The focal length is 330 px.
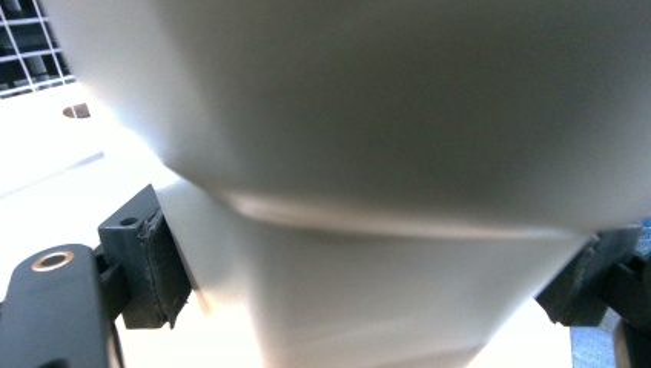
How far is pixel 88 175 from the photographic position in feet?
0.886

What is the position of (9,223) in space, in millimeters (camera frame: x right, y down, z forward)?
(-212, 26, 222)

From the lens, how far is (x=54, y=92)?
1.356 ft

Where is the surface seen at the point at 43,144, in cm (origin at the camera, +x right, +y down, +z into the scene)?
(-27.4, -3.8, 32.1)

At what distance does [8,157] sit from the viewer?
293 millimetres

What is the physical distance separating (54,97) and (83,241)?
29.1 centimetres

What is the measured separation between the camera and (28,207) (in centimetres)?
23.4

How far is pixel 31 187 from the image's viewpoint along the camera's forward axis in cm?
25.0

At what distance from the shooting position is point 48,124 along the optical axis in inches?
13.90

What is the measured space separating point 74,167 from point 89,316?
0.914ft

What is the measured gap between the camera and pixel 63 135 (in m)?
0.339

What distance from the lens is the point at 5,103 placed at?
14.83 inches

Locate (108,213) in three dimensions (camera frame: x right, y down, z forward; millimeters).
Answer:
(-158, 21, 240)

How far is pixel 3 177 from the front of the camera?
0.840 feet
